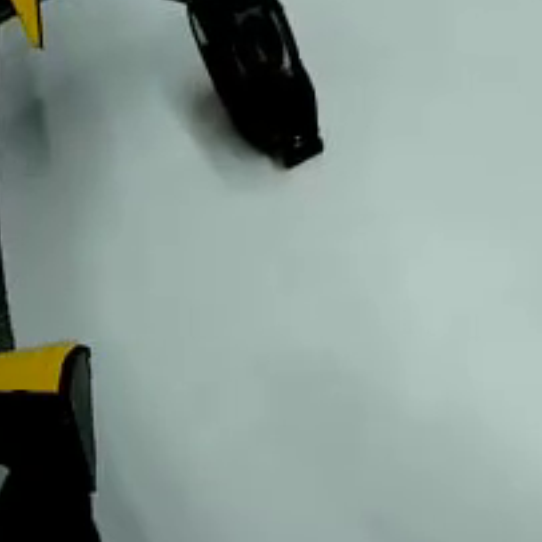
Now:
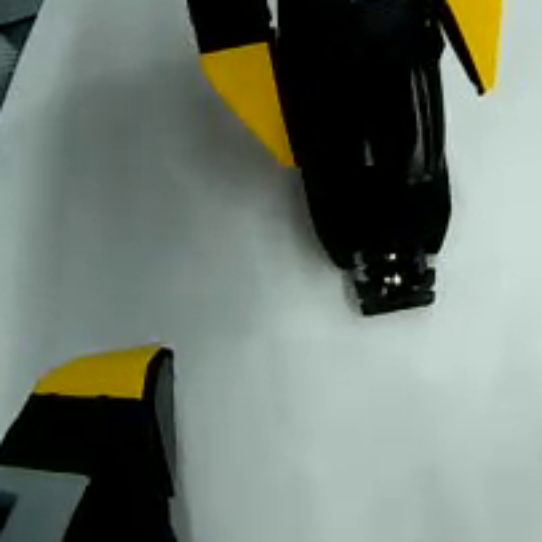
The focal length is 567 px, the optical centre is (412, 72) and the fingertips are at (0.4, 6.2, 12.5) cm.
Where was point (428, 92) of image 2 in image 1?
[281, 23]
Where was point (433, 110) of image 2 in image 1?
[287, 32]
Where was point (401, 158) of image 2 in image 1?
[276, 60]
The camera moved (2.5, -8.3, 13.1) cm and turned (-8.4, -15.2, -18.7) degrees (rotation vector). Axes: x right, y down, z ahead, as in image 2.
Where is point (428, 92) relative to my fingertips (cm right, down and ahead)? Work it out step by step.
Match in image 1: (281, 23)
Lens distortion: small
With the camera's turn undone = (281, 23) rotated by (8.4, 15.2, 18.7) degrees = (466, -75)
Disparity in y = -75 - 92 = -167 px
Pixels from centre = -75 - 72 = -147 px
Depth = (focal length * move down - pixels from centre * move ahead) / disparity = (567 * (-8.3) - (-147) * 13.1) / (-167) = (-4706.1 - (-1925.7)) / (-167) = -2780.4 / (-167) = 16.6 cm
Right of the camera = (x - centre x) * depth / focal length = (428 - 412) * 16.6 / 567 = 0.5 cm
Down from the camera = (y - centre y) * depth / focal length = (92 - 72) * 16.6 / 567 = 0.6 cm
From the fingertips = (right, down, depth) - fingertips = (0.5, 0.6, 16.6) - (0.4, 6.2, 12.5) = (0.1, -5.6, 4.1) cm
Is that point where the fingertips would close? no
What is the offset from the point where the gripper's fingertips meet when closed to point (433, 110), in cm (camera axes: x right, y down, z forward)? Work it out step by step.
Match in image 1: (287, 32)
Lens distortion: small
With the camera's turn undone = (287, 32) rotated by (8.4, 15.2, 18.7) degrees = (469, -65)
Disparity in y = -65 - 110 = -175 px
Pixels from centre = -65 - 72 = -137 px
Depth = (focal length * move down - pixels from centre * move ahead) / disparity = (567 * (-8.3) - (-137) * 13.1) / (-175) = (-4706.1 - (-1794.7)) / (-175) = -2911.4 / (-175) = 16.6 cm
Right of the camera = (x - centre x) * depth / focal length = (433 - 412) * 16.6 / 567 = 0.6 cm
Down from the camera = (y - centre y) * depth / focal length = (110 - 72) * 16.6 / 567 = 1.1 cm
From the fingertips = (right, down, depth) - fingertips = (0.6, 1.1, 16.6) - (0.4, 6.2, 12.5) = (0.2, -5.1, 4.1) cm
Is that point where the fingertips would close? no
